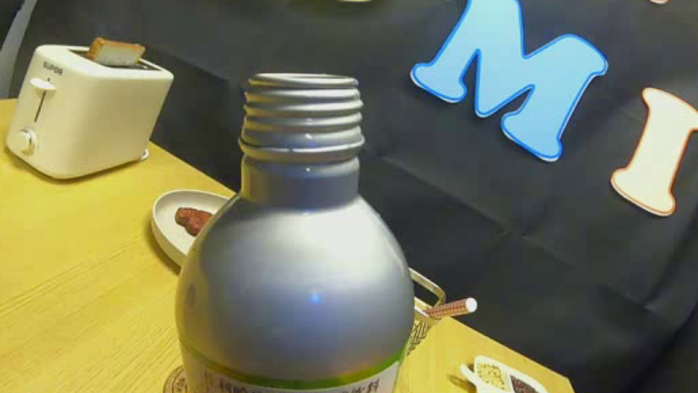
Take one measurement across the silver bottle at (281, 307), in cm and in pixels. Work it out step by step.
True size: about 5.5 cm
Endpoints: (177, 323), (412, 287)
Size in pixels = sqrt((412 - 177)^2 + (323 - 287)^2) = 238 px
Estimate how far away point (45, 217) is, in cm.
43.9
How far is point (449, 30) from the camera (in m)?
0.682
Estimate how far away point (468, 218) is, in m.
0.746
